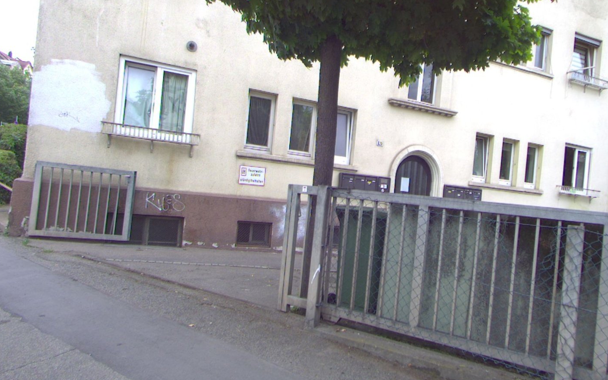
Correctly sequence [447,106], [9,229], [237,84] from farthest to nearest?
[447,106], [237,84], [9,229]

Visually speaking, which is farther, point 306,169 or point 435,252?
point 306,169

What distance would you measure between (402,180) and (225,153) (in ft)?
12.8

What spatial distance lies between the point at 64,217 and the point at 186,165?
198 cm

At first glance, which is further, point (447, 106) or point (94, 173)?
point (447, 106)

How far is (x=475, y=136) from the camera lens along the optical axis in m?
9.80

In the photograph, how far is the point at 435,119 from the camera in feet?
30.9

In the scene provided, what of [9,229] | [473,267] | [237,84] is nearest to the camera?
[473,267]

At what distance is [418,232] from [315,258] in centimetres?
481

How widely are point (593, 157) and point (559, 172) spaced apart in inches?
56.2

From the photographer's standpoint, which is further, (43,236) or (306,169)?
(306,169)

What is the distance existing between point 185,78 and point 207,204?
2194 mm

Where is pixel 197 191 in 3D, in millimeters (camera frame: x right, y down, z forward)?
(-1870, 32, 7843)

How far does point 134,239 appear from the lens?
304 inches

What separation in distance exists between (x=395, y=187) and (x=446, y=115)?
2.08 metres

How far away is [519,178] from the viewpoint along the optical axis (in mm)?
10329

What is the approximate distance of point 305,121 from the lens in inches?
352

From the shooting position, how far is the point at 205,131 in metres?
7.87

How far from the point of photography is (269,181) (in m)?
8.27

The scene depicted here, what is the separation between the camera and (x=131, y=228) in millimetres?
7564

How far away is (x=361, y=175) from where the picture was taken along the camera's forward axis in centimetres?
869

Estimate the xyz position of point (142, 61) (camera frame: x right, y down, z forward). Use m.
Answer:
(-2.69, -2.08, 7.53)

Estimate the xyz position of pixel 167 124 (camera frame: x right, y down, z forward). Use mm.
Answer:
(-2378, -1107, 7804)
